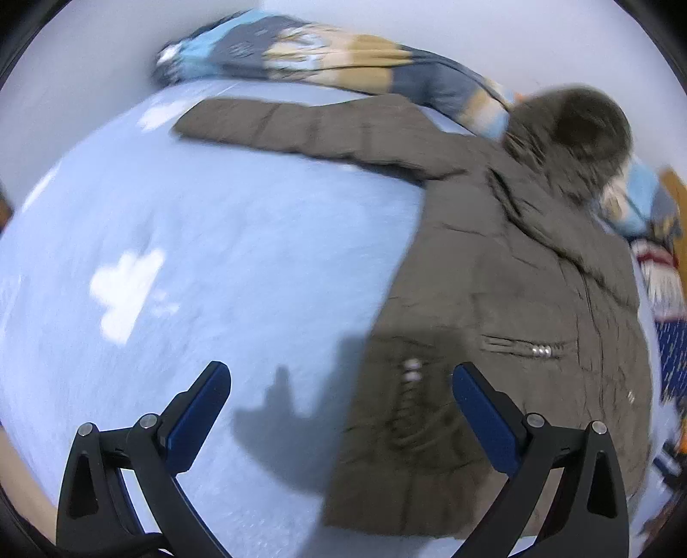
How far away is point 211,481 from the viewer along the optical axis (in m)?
0.122

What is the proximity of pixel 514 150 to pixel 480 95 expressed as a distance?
161mm

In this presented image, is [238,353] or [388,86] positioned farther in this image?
[388,86]

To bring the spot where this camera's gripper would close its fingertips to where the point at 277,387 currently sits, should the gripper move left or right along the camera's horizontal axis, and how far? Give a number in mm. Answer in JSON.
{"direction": "left", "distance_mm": 43}

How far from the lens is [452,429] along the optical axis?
14.1 cm

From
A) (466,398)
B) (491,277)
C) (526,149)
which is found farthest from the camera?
(526,149)

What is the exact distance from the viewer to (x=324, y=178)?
0.278 metres

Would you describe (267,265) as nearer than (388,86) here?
Yes

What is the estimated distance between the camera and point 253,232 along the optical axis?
227mm

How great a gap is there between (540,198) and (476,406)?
0.278 metres

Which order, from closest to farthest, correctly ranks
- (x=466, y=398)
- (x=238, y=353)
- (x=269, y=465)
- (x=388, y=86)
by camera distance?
(x=466, y=398)
(x=269, y=465)
(x=238, y=353)
(x=388, y=86)

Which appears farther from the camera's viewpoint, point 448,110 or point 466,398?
point 448,110

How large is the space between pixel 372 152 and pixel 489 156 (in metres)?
0.235

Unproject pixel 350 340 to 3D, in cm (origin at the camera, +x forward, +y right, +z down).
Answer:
(19.1, 0.6, 3.8)

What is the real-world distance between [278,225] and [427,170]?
0.185 metres

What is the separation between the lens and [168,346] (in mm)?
165

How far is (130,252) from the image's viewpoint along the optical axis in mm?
199

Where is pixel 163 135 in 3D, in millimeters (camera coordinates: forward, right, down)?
(303, -289, -248)

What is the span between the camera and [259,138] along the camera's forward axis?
295 millimetres

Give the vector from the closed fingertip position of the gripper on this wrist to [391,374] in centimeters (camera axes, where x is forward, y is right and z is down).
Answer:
(2.4, 3.1, 1.8)

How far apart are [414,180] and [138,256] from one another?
1.065ft

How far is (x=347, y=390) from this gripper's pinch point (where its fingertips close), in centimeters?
5.5

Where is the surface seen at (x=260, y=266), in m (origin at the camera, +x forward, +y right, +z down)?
(0.210, -0.066, -0.018)

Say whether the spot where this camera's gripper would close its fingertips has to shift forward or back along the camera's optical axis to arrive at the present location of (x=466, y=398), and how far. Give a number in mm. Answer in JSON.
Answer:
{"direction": "back", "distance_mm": 42}

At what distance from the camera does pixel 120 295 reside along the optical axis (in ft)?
0.576

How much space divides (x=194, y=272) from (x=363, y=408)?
170 millimetres

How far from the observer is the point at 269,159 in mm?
287
